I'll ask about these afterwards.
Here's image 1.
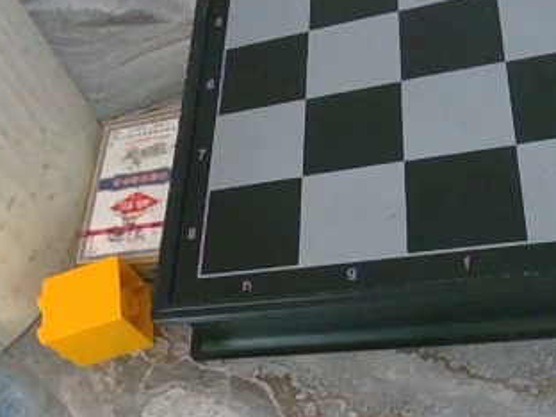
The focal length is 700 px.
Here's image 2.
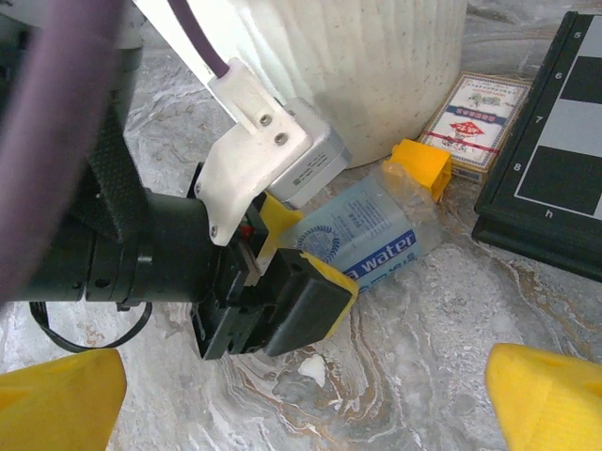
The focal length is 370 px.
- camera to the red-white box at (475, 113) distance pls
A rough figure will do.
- 28 centimeters.
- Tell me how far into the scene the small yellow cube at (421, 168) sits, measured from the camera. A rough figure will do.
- 26 centimeters.
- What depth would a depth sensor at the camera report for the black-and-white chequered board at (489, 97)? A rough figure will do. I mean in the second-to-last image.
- 27 centimeters.
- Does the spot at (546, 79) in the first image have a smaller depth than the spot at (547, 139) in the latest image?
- Nope.
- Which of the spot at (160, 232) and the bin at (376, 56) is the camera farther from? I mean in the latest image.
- The bin at (376, 56).
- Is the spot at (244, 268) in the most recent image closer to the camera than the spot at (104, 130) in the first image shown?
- Yep.
